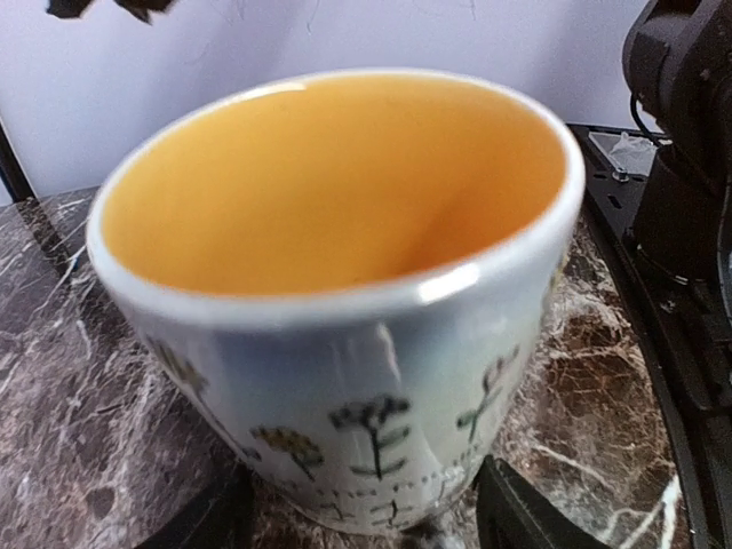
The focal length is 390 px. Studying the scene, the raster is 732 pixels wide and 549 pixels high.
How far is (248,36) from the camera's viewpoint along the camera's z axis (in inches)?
12.66

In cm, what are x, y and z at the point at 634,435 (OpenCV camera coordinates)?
(11.4, 6.5, 12.4)

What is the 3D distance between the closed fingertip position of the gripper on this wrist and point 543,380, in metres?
0.10

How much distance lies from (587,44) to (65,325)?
491 mm

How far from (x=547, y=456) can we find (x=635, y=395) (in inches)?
2.08

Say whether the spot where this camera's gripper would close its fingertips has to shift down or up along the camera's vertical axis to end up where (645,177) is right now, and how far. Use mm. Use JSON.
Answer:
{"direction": "up", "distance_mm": 133}

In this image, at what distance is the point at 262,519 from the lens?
0.12 meters

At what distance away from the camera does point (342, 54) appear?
32.9cm

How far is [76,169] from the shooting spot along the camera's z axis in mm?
448

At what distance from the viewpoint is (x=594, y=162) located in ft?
0.92

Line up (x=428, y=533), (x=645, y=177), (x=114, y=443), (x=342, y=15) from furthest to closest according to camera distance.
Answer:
(x=342, y=15), (x=645, y=177), (x=114, y=443), (x=428, y=533)

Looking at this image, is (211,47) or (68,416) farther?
(211,47)

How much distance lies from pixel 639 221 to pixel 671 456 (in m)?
0.12

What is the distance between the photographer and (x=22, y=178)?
0.46 m

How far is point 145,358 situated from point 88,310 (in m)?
0.08

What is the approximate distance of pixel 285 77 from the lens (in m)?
0.35

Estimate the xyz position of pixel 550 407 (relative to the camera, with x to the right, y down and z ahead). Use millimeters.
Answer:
(79, 54, 141)

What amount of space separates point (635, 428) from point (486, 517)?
100 mm

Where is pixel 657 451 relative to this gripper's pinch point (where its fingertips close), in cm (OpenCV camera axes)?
(12.0, 1.7, 2.4)

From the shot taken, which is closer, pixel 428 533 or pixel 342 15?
pixel 428 533

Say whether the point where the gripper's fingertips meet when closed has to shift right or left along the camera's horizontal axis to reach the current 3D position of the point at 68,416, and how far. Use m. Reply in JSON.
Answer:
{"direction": "left", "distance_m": 0.154}

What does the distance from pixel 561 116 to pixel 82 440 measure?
46.4cm

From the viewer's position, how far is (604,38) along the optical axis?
0.910 ft

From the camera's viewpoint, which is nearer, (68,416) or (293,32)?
(68,416)

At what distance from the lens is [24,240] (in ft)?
1.01

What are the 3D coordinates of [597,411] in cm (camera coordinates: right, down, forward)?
(10.0, 5.6, 13.6)

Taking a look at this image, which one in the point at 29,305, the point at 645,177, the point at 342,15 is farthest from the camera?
the point at 342,15
